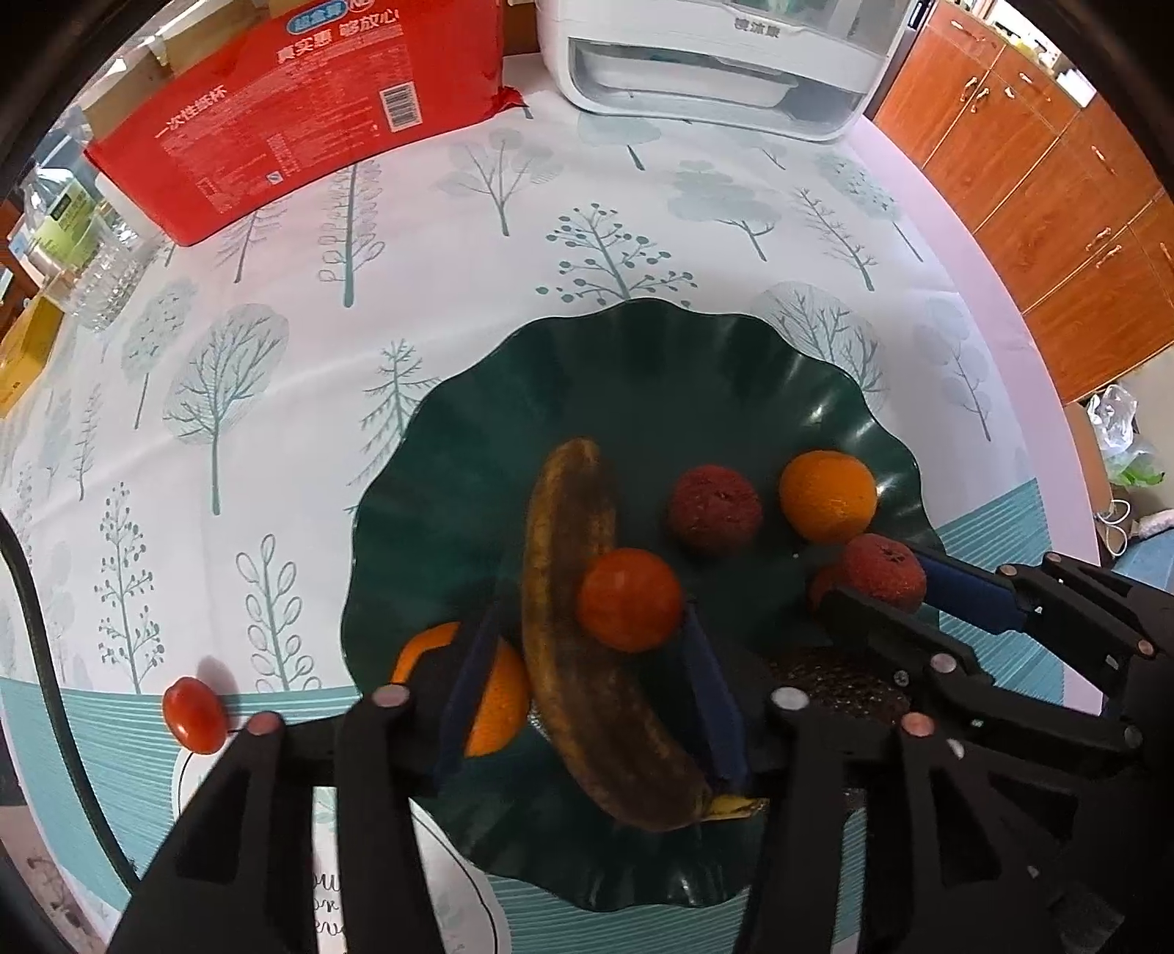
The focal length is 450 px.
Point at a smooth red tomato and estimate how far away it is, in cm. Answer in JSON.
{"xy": [629, 594], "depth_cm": 11.8}
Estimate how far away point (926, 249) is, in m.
0.23
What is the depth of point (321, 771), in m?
0.06
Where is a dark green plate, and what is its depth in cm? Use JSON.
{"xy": [670, 389], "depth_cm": 17.5}
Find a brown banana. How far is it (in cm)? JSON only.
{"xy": [605, 730], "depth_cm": 12.2}
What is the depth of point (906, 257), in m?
0.23
